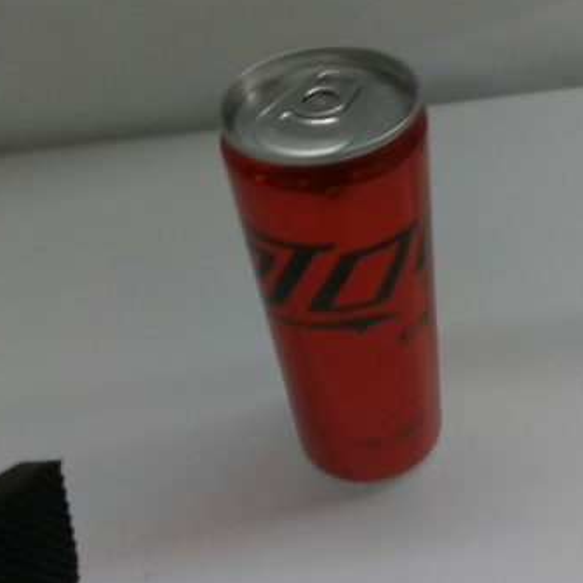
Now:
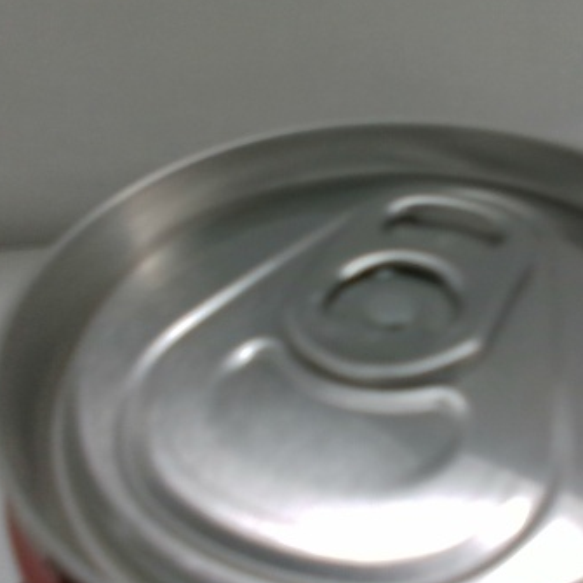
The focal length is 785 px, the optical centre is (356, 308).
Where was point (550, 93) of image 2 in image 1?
[437, 29]
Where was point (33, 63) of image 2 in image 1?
[106, 26]
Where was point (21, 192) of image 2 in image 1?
[97, 112]
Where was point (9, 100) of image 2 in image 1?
[90, 51]
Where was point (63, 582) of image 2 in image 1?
on the gripper
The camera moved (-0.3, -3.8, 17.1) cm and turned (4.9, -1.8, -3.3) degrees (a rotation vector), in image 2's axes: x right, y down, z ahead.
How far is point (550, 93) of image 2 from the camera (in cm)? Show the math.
Match in image 1: (437, 29)
Lens distortion: small
Without the rotation = (437, 29) rotated by (-4.9, 1.8, 3.3) degrees = (473, 107)
Shift in x = 473 - 550 = -77 px
Pixels from centre = 473 - 356 = 117 px
Depth = (focal length * move right - pixels from centre * move ahead) / shift = (785 * (-0.3) - 117 * 17.1) / (-77) = (-235.5 - 2000.7) / (-77) = -2236.2 / (-77) = 29.0 cm
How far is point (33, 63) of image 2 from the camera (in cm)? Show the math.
Match in image 1: (106, 26)
Lens distortion: small
Without the rotation = (106, 26) rotated by (-4.9, 1.8, 3.3) degrees = (153, 89)
Shift in x = 153 - 33 = 120 px
Pixels from centre = 153 - 356 = -203 px
Depth = (focal length * move right - pixels from centre * move ahead) / shift = (785 * (-0.3) - (-203) * 17.1) / 120 = (-235.5 - (-3471.3)) / 120 = 3235.8 / 120 = 27.0 cm
